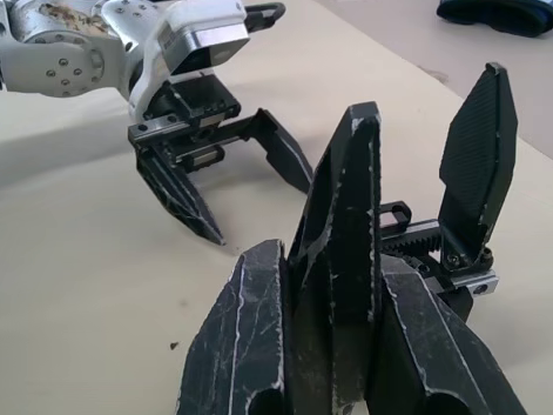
With the spot at (x=0, y=294) as zero, what's the depth of the spot at (x=34, y=142) in centimeters? Just the number.
11.6
Which is farther out, the spot at (x=206, y=249) or the spot at (x=364, y=5)?
spot at (x=364, y=5)
How far is the spot at (x=269, y=274) from me, looking through this camera in centimeters? Just the number.
7.5
What's the as-the-crow-flies distance from the spot at (x=364, y=5) to the spot at (x=224, y=183) in centimeters? Just the number.
40.3
How far is the spot at (x=224, y=183) from me, looking through this camera in centimeters? Just the number.
31.2
What distance is the spot at (x=188, y=164) from the camera at in centimeters? Just the number.
29.4
